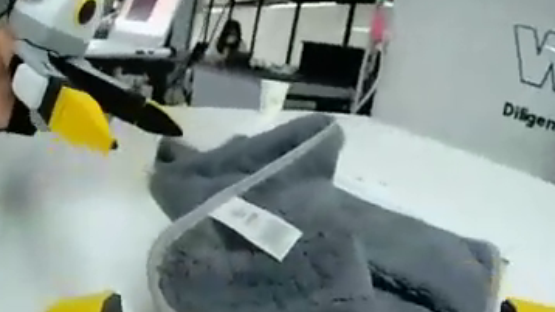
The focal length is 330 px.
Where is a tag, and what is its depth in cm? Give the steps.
Pixel: (270, 232)
Opposite edges: (225, 203), (292, 247)
Size in pixels = √((292 − 225)² + (247 − 203)²) = 80 px
True size ≈ 5.2 cm
Distance from the camera = focal length × true size / size in pixels = 330 × 5.2 / 80 = 21.4 cm
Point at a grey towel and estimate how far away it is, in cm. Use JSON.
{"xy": [372, 308], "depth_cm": 15.3}
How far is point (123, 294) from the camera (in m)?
0.163
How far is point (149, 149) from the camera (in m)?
0.415
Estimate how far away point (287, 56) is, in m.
4.700
